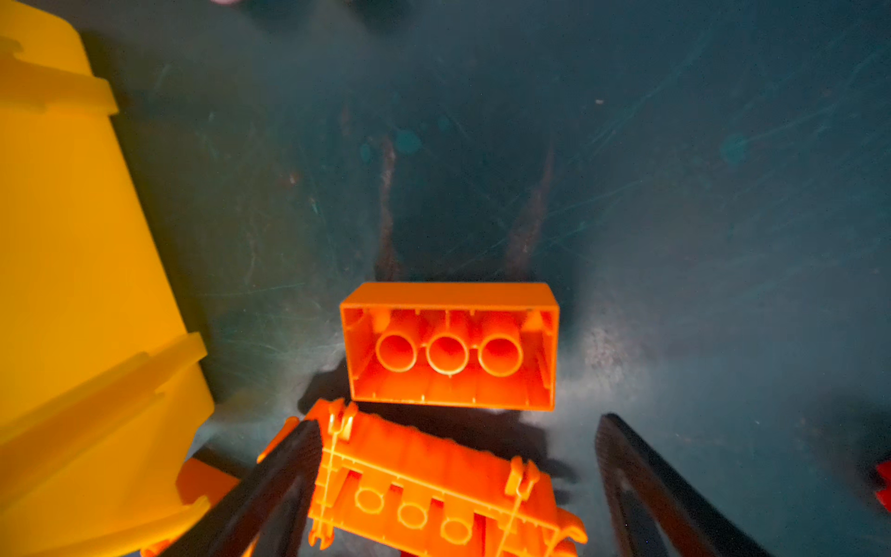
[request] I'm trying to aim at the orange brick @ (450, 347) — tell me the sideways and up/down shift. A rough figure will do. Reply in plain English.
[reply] About 0cm to the right and 2cm up.
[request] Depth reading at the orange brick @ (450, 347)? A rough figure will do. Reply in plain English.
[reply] Maybe 10cm.
